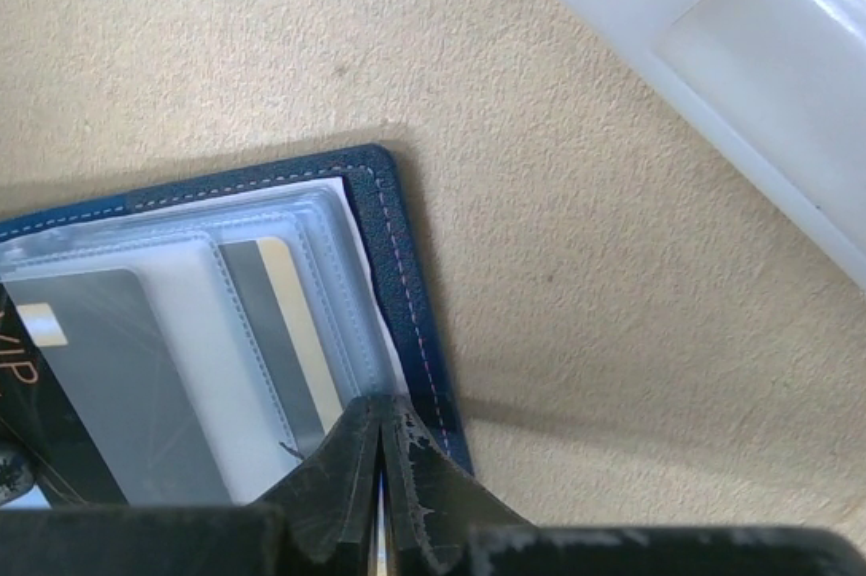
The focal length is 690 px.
> Does the grey card @ (x=101, y=371) lie within pixel columns 0 to width / 2? Format: JSON
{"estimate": "yes"}
> A vertical line starts at the photo's centre and slides sideways. To cross the grey card @ (x=101, y=371) before reaching a side edge, which way should it slide, left or right? Format: JSON
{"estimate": "left"}
